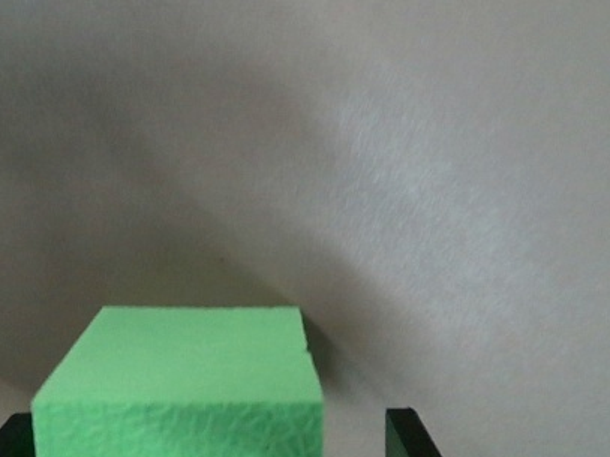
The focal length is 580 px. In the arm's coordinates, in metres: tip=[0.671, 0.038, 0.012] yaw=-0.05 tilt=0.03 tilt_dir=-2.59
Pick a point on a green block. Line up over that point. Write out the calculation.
Green block: at (179, 445)
Going straight down, the gripper lands at: (217, 417)
Gap right in the picture ≈ -0.004 m
Gap up in the picture ≈ 0.017 m (measured in the arm's xy plane; from this camera angle, the point appears below the landing spot)
Picture right, in the arm's axes = (cos(yaw), sin(yaw)) = (cos(-0.05), sin(-0.05)) = (0.999, -0.050)
Picture up, in the arm's axes = (-sin(yaw), cos(yaw)) = (0.050, 0.999)
Move = gap right · picture right + gap up · picture up = -0.004 · (0.999, -0.050) + 0.017 · (0.050, 0.999) = (-0.003, 0.017) m
Target = tip + move = (0.671, 0.038) + (-0.003, 0.017) = (0.668, 0.055) m
Distance to move = √((-0.003)² + 0.017²) = 0.017 m
Lined up before the move (within 0.02 m)? 0.017 < 0.02, so yes
